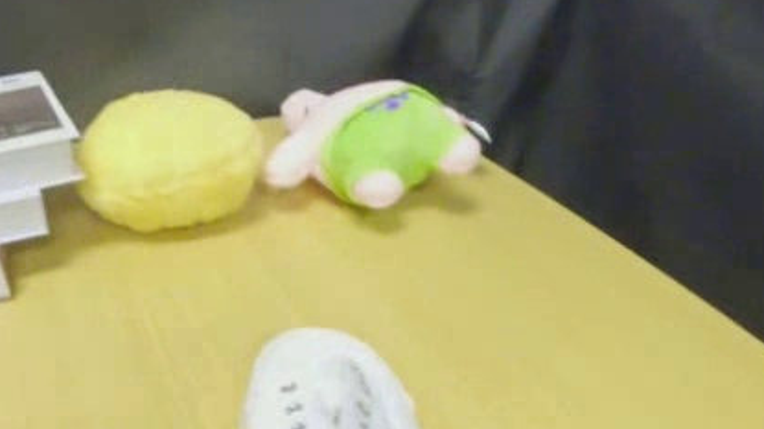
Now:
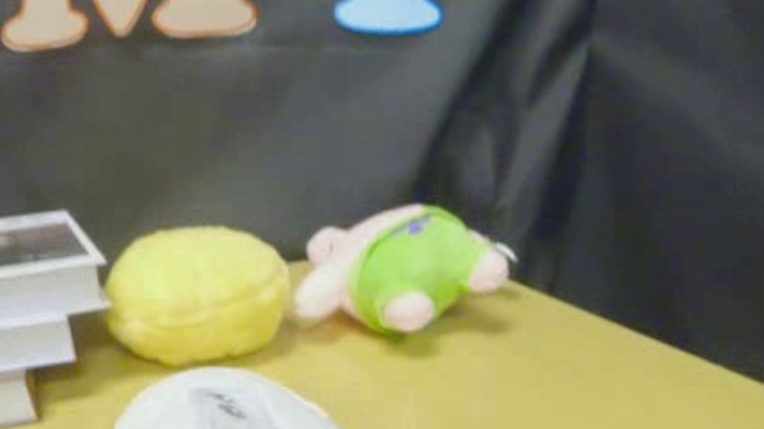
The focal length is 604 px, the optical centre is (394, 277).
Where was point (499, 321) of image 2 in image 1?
[466, 200]
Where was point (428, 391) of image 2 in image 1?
[391, 271]
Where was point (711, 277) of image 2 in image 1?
[678, 178]
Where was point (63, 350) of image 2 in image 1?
[36, 224]
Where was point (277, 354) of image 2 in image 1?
[245, 221]
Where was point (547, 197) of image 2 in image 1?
[528, 73]
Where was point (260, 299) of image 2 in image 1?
[232, 169]
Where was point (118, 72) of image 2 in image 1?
out of view
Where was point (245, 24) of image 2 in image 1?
out of view
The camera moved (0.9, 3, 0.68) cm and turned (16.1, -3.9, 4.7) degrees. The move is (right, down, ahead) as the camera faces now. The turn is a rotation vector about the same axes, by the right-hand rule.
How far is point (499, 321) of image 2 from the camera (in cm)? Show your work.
Same point in image 1: (466, 200)
Lens distortion: too large to triangulate
Depth by eye ≈ 60.0 cm
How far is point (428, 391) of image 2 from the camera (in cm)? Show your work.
Same point in image 1: (391, 271)
Lens distortion: too large to triangulate
Depth by eye ≈ 48.3 cm
